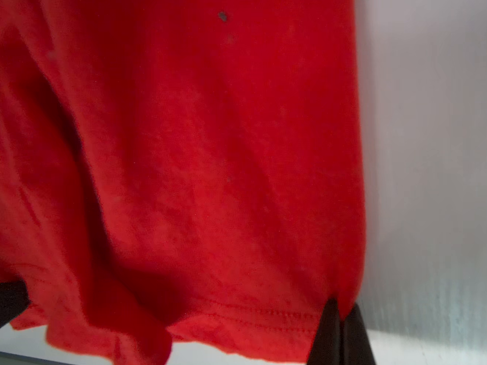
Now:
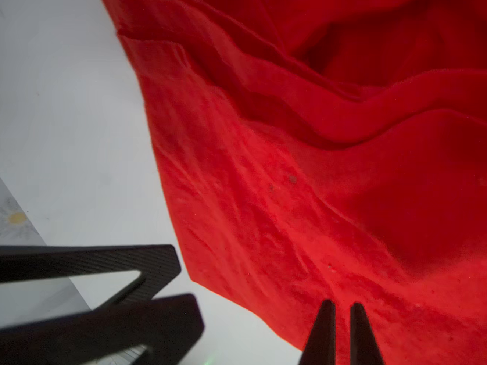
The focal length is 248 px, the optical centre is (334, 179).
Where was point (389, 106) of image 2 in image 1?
out of view
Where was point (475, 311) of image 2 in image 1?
moved
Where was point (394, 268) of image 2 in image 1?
moved
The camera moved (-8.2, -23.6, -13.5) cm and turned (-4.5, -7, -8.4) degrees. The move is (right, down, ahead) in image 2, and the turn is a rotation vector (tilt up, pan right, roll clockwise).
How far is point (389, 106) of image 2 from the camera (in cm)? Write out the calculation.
Same point in image 1: out of view, so can't triangulate
Depth ≈ 9.5 cm
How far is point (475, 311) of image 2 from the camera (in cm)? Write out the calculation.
Same point in image 1: it moved, so can't triangulate
Depth ≈ 11.4 cm
